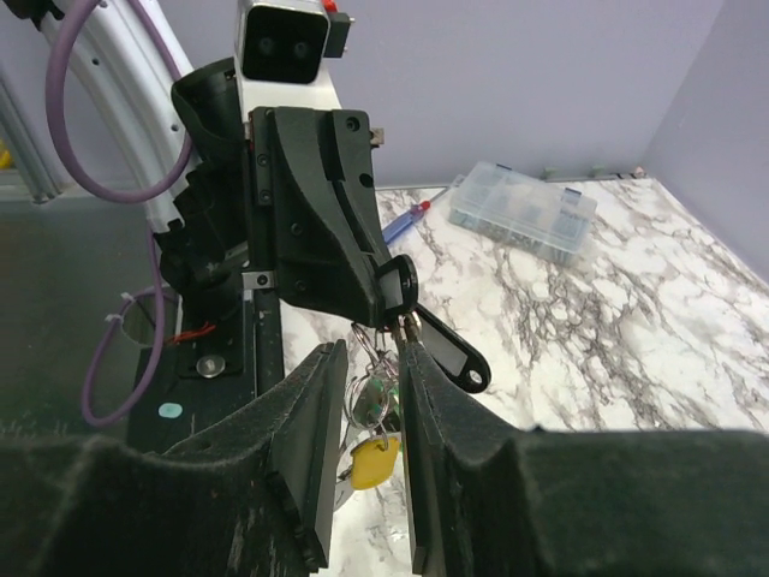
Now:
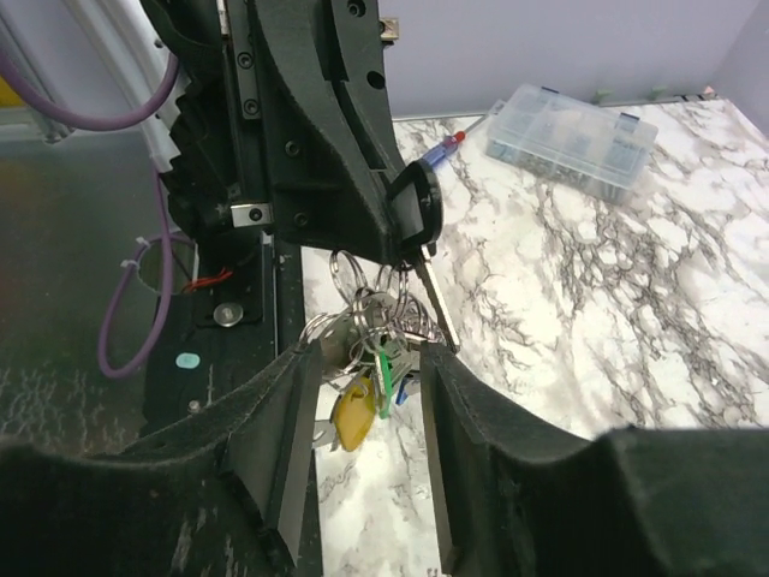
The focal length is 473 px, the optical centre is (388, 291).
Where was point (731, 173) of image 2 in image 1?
[661, 241]
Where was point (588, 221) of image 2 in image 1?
[540, 282]
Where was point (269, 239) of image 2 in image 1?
[250, 296]
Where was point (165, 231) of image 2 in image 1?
[158, 286]
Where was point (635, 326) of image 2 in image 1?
[585, 375]
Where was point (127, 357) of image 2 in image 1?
[110, 408]
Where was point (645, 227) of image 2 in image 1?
[591, 287]
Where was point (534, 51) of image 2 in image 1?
[489, 133]
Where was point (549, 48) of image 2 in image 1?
[502, 131]
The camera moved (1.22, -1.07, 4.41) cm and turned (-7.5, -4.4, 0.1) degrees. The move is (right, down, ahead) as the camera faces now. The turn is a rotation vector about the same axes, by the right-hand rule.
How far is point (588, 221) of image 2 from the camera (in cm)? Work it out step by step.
Same point in image 1: (540, 282)
Lens distortion: small
With the camera's turn undone = (540, 282) rotated by (7.5, 4.4, -0.1) degrees = (583, 218)
Parallax in x = 583 − 588 = -5 px, too small to triangulate
Depth ≈ 59.1 cm
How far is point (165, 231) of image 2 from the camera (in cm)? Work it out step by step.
Same point in image 1: (158, 286)
Lens distortion: small
With the camera's turn undone = (158, 286) rotated by (7.5, 4.4, -0.1) degrees = (199, 225)
Parallax in x = 199 − 165 = 34 px
Pixels from centre = 199 − 388 = -189 px
Depth = (focal length × move right − pixels from centre × move ahead) ÷ parallax = (473 × 1.22 − (-189) × 4.41) ÷ 34 = (577.06 − (-833.49)) ÷ 34 = 1410.55 ÷ 34 = 41.5 cm
